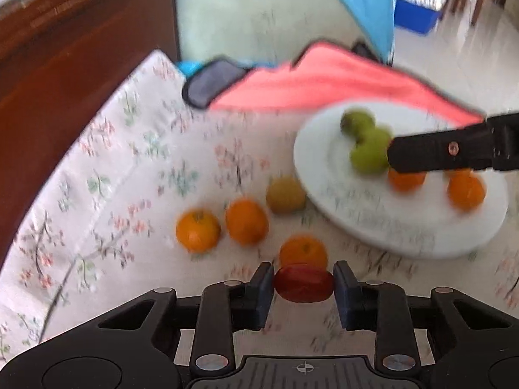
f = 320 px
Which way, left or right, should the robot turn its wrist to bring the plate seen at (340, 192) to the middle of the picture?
Right
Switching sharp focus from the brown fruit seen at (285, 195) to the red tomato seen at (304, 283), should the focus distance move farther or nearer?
Nearer
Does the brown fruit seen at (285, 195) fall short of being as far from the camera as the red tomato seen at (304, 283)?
No
